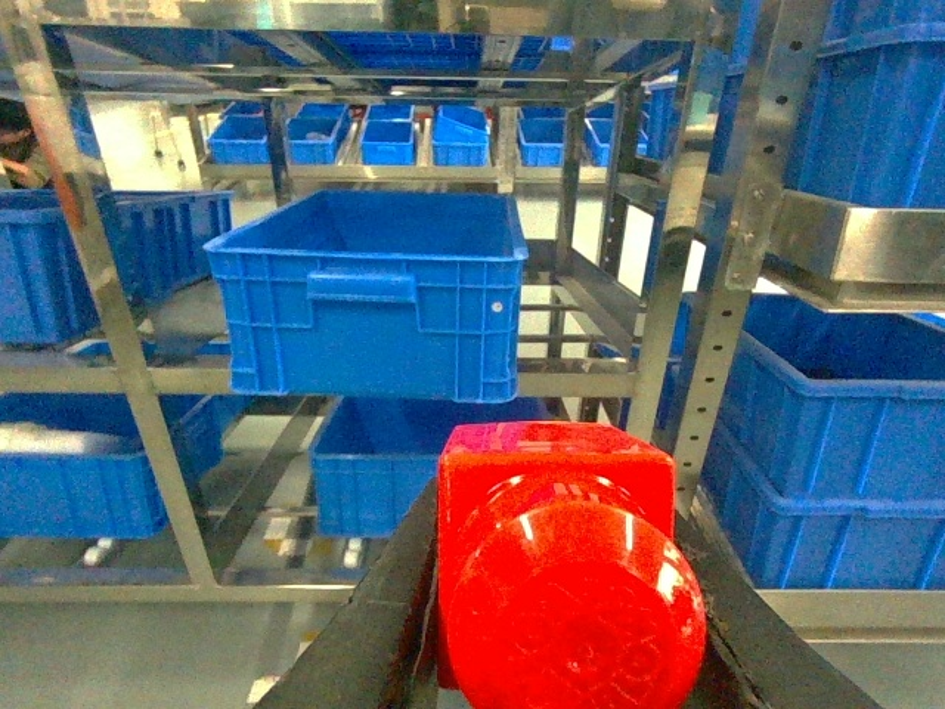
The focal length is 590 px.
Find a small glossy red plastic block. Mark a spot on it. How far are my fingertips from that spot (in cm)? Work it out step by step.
Where the fingertips would meet: at (532, 504), depth ≈ 10.1 cm
Small glossy red plastic block: at (572, 609), depth ≈ 6.3 cm
Forward = object depth - fingertip depth = 6.3 - 10.1 = -3.8 cm
Right of the fingertips ≈ 0.1 cm
Down from the fingertips ≈ 0.3 cm
Total distance = √(forward² + right² + down²) = √((-3.8)² + 0.1² + 0.3²) = 3.8 cm
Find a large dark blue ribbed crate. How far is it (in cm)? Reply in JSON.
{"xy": [83, 488], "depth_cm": 100.4}
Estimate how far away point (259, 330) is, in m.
0.616
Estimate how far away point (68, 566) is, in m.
1.022
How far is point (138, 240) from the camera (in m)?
0.972
